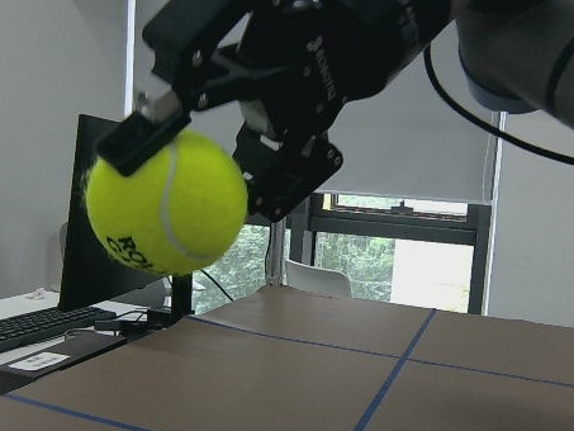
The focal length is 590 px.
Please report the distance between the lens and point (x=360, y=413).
About 69.5 centimetres from the camera.
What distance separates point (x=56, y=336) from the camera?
Roughly 127.6 centimetres from the viewpoint.
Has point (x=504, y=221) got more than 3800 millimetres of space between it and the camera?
no
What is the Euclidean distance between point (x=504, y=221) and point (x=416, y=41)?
That's roughly 220.3 centimetres.
